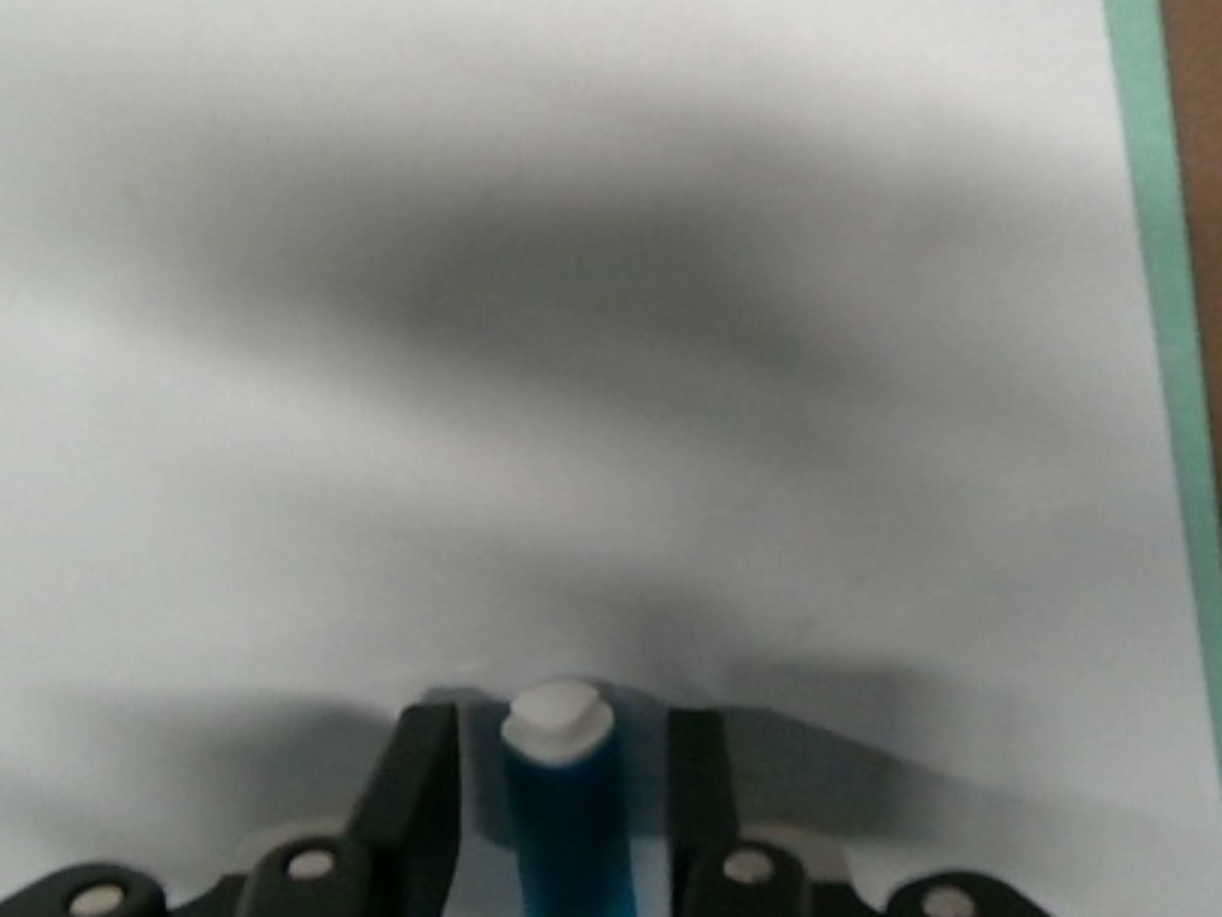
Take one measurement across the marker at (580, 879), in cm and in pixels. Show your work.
Actual size ≈ 1.5 cm
Edge pixels: (521, 885), (633, 875)
Size in the image = √((633 − 521)² + (885 − 875)²) = 112 px
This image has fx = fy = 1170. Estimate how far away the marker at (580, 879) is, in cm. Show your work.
Depth = focal length × actual size / size in the image = 1170 × 1.5 / 112 = 15.7 cm
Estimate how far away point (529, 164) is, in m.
0.150
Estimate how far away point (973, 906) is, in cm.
10.7
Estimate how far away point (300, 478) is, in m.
0.159
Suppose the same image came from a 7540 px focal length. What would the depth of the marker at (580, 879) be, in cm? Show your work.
Depth = focal length × actual size / size in the image = 7540 × 1.5 / 112 = 101.0 cm
